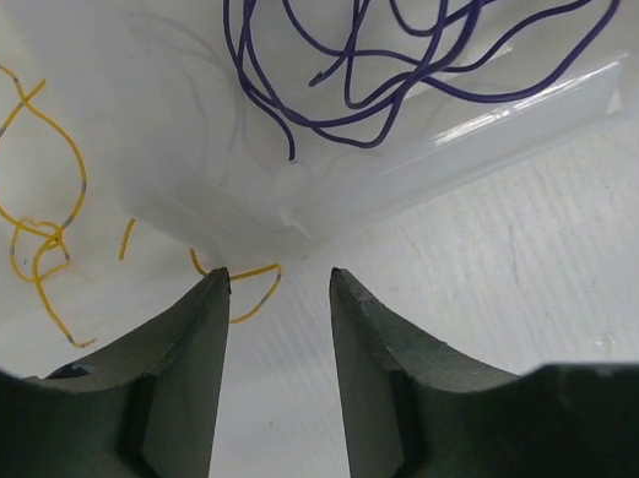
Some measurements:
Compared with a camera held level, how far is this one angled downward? 70 deg
